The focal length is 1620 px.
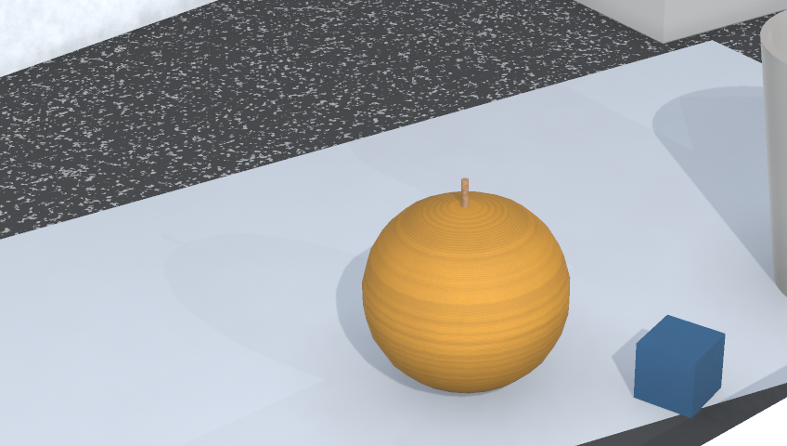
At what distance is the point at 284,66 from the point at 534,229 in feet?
8.69

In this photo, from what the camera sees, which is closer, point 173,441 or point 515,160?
point 173,441

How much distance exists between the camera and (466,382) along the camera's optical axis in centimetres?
54.7

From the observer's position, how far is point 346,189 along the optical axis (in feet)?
2.33

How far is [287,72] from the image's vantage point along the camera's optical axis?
10.292ft

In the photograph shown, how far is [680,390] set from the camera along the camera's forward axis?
55.0cm

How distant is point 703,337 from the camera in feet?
1.82

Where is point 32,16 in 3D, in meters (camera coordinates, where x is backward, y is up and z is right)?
(-3.170, 0.404, -0.705)

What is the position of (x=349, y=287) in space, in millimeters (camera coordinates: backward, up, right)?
(-637, -25, -17)

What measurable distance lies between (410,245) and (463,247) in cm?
1.9

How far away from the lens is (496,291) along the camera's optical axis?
0.53m

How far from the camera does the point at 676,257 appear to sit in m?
0.65

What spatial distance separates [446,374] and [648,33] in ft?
9.09

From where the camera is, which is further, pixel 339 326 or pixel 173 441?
pixel 339 326

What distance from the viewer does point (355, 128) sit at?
9.527ft

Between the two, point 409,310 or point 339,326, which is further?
point 339,326

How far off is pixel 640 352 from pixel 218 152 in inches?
91.25

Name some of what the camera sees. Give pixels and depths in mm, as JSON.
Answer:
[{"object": "cube", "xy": [678, 365], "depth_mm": 546}]
